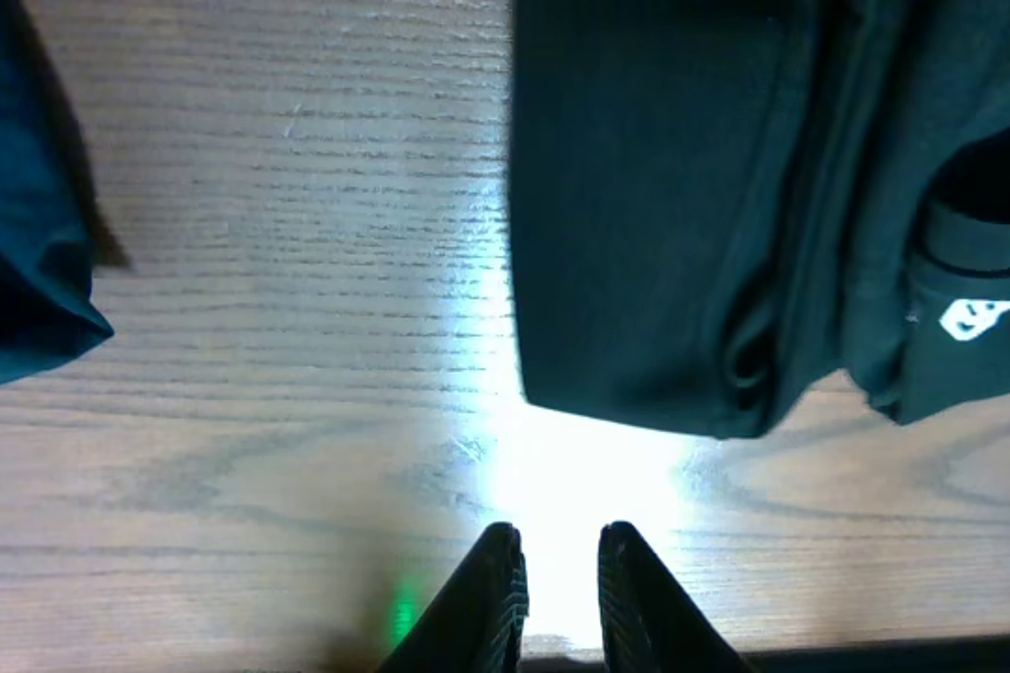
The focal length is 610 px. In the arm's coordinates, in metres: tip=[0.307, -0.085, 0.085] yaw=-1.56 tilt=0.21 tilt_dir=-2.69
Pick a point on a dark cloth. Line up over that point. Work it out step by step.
Dark cloth: pixel (30, 324)
Where the gripper would land: (529, 250)
Gap right in the image ≈ -0.116 m
Gap up in the image ≈ 0.002 m
Image right, in the arm's axes = (cos(yaw), sin(yaw)) = (cos(-1.56), sin(-1.56)) = (0.011, -1.000)
Image up, in the arm's axes = (-sin(yaw), cos(yaw)) = (1.000, 0.011)
Move = gap right × image right + gap up × image up = -0.116 × (0.011, -1.000) + 0.002 × (1.000, 0.011) = (0.001, 0.116) m
New position = tip + move = (0.307, -0.085) + (0.001, 0.116) = (0.308, 0.031) m
Length of the move = √(0.001² + 0.116²) = 0.116 m
Lined up before the move (within 0.02 m)? 0.116 ≥ 0.02, so no
